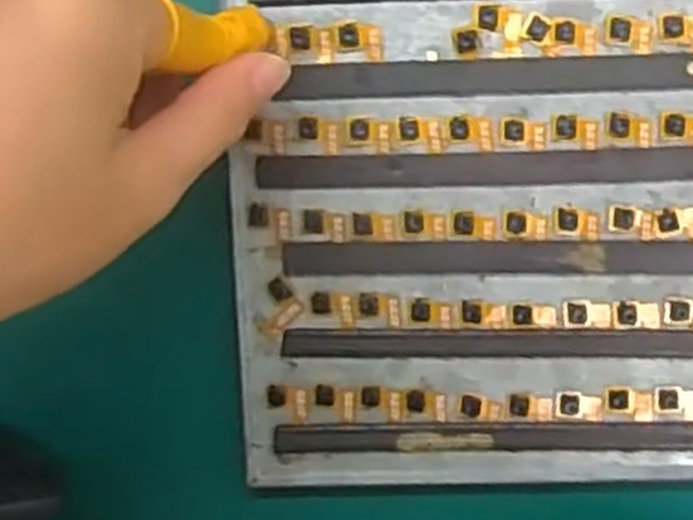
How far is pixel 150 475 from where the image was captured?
32.9 centimetres

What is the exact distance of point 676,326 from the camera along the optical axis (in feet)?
0.939

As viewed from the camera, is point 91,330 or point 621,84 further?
point 91,330

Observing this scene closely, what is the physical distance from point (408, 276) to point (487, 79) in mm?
66

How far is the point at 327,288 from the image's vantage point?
306 mm

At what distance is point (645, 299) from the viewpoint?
0.942ft

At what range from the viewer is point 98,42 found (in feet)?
0.708

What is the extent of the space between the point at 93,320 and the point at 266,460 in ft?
0.232

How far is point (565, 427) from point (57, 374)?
6.29 inches

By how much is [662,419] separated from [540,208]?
7.7 centimetres

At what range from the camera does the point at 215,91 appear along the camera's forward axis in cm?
25.7

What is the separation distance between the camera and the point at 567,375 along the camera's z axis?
294 mm

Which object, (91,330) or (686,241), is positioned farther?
(91,330)

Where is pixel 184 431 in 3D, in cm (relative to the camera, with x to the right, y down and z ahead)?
(-5.4, 5.8, 33.5)

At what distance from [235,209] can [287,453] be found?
81mm

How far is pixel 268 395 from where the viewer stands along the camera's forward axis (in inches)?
12.31

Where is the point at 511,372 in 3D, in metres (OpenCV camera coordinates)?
(0.052, 0.035, 0.298)

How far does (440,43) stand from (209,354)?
0.132 metres

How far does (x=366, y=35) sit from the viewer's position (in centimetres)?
29.6

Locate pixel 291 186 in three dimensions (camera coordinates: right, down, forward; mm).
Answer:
(-17, -23, 307)
